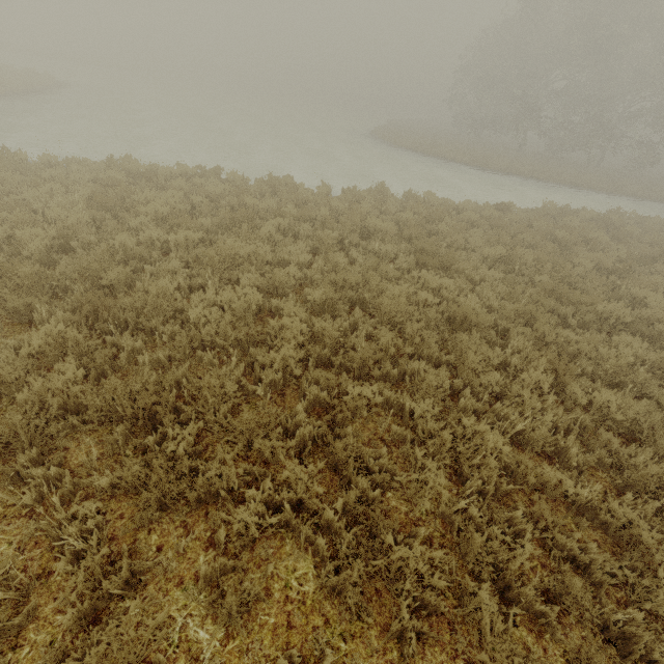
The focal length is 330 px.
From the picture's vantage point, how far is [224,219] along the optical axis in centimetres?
834

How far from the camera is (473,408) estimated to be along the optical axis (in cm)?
471

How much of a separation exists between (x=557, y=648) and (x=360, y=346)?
3.88 m

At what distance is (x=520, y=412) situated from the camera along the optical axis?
189 inches

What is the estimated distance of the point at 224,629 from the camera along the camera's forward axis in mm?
2660

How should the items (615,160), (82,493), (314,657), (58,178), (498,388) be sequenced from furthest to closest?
(615,160)
(58,178)
(498,388)
(82,493)
(314,657)

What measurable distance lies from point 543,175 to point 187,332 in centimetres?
2863

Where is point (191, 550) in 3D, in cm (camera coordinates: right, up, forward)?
(-129, -201, 305)

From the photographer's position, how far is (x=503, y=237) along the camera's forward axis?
392 inches

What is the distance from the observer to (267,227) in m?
7.92

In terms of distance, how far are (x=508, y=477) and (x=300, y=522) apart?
8.48 ft

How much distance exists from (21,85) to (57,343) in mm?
31020

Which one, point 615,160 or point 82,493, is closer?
point 82,493

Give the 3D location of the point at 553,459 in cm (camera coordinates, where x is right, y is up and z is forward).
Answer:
(298, -171, 447)

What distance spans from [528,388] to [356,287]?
352 cm

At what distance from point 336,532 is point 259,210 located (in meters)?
8.46

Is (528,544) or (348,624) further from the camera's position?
(528,544)

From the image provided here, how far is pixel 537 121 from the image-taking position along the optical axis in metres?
28.7

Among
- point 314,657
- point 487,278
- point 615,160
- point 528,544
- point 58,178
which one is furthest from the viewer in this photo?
point 615,160

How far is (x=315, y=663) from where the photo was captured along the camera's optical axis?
2.58 m

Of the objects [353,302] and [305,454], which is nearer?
[305,454]
